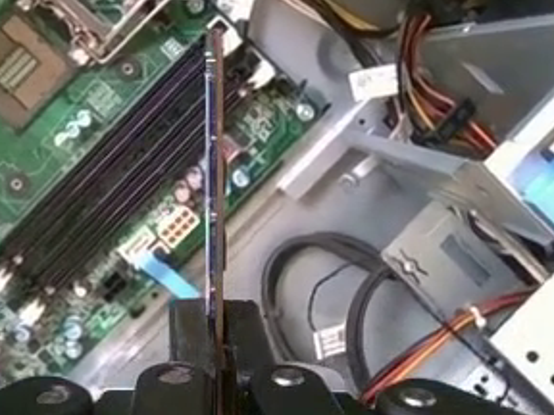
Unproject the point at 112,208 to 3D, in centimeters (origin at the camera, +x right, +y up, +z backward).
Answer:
(-7.6, 0.0, -34.7)

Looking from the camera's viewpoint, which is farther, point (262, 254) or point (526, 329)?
point (262, 254)

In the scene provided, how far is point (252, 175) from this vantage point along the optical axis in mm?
361

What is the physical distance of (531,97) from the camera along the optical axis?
29.1cm

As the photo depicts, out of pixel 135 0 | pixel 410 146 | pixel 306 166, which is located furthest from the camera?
pixel 306 166

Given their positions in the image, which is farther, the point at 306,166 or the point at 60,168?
the point at 306,166

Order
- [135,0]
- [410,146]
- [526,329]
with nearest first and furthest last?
[526,329] < [410,146] < [135,0]

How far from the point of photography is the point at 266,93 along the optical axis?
1.167 ft

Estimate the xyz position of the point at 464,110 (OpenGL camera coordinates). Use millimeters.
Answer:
(82, 44, -350)

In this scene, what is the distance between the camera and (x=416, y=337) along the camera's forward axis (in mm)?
402

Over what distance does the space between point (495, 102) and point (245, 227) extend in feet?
0.42

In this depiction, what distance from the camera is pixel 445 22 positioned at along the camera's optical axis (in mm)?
307

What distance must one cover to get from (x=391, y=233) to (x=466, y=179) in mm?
136

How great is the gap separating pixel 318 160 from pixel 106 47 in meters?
0.11

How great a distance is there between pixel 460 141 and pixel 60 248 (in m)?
0.19

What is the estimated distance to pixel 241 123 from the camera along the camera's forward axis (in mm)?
355

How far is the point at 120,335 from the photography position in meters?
0.37

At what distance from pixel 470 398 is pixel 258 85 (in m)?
0.24

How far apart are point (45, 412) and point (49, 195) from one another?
24.9cm

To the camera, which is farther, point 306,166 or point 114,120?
point 306,166

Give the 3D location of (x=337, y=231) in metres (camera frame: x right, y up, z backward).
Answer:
(0.029, -0.011, -0.388)

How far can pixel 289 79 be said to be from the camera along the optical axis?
0.36 meters

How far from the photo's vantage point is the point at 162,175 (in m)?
0.35
